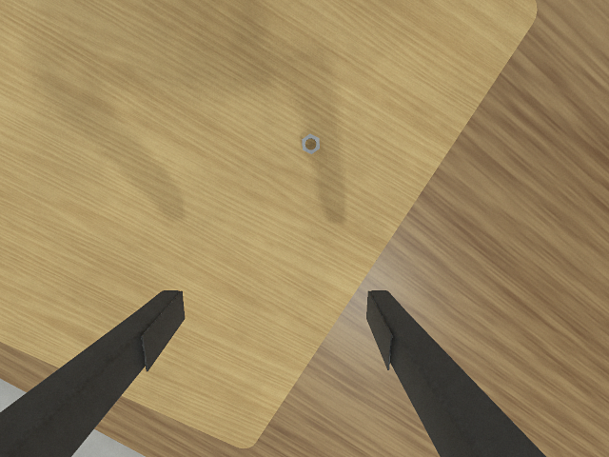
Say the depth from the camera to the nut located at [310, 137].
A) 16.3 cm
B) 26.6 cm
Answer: A
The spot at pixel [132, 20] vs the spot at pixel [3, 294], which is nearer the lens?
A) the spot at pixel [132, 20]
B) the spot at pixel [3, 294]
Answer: A
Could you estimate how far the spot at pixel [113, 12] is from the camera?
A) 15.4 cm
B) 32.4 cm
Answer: A
